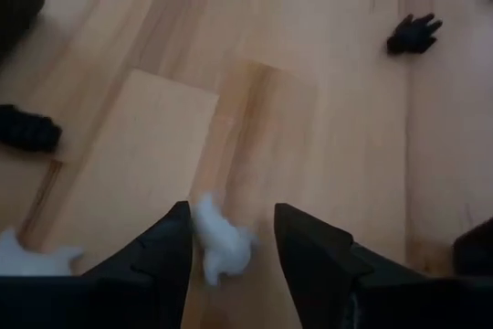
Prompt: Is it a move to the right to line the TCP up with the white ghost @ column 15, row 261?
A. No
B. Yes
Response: A.

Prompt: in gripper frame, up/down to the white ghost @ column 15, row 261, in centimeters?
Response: 0.4 cm down

